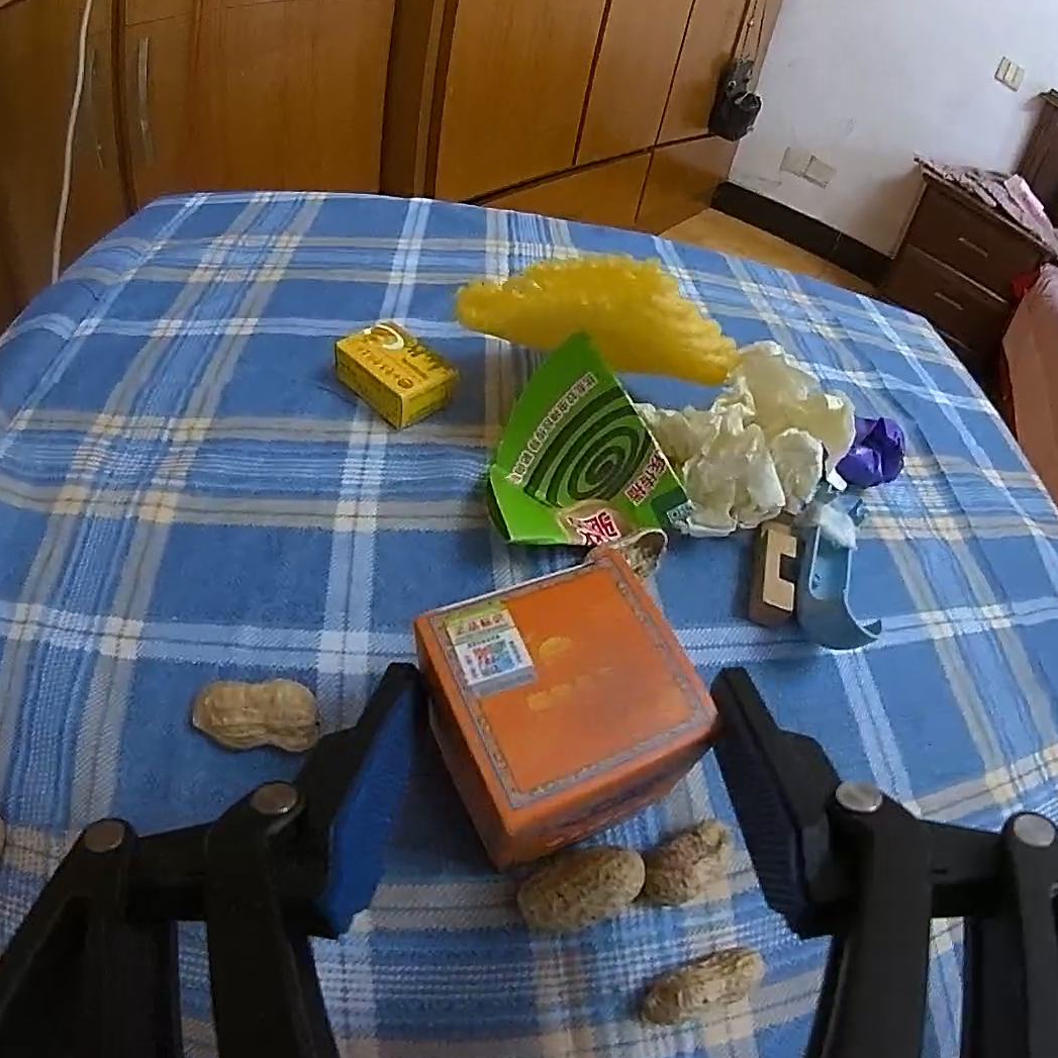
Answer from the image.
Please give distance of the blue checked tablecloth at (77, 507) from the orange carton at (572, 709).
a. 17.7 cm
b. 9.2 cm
a
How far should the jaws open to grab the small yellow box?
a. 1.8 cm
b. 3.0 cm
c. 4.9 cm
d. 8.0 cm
b
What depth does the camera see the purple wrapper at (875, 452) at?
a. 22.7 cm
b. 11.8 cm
a
